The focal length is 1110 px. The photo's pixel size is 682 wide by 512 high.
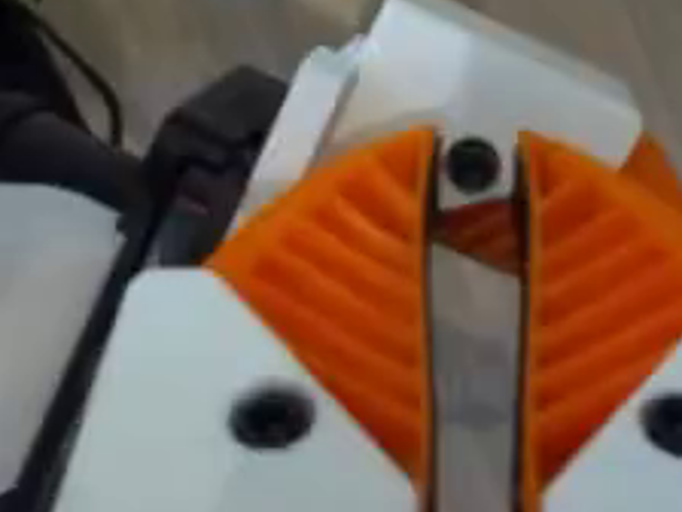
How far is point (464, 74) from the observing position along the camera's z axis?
0.647 feet

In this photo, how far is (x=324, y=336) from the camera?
0.129 m

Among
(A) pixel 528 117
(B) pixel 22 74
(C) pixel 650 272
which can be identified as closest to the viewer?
(C) pixel 650 272

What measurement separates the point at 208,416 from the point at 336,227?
0.120ft

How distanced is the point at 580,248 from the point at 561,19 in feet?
0.793

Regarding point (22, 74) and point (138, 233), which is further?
point (22, 74)

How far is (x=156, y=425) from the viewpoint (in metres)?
0.117

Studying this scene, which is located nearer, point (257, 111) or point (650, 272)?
point (650, 272)

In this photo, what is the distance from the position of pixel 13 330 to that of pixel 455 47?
0.089 meters

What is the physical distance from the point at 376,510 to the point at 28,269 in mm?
102

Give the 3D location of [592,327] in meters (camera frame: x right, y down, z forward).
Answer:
(0.029, 0.008, 0.128)

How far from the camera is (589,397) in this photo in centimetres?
12.1

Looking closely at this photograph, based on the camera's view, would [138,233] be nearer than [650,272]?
No

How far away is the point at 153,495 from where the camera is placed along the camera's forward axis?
0.110 meters

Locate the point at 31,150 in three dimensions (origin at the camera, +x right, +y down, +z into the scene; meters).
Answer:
(-0.058, -0.020, 0.217)

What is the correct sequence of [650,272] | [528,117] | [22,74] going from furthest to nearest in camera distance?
1. [22,74]
2. [528,117]
3. [650,272]

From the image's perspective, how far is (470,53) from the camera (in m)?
0.196

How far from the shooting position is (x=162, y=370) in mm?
123

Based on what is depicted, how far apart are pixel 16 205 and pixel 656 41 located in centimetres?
23.9

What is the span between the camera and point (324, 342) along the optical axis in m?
0.128

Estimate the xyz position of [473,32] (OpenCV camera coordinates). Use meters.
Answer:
(0.024, -0.040, 0.197)

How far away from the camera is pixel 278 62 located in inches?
15.52

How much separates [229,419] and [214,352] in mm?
10
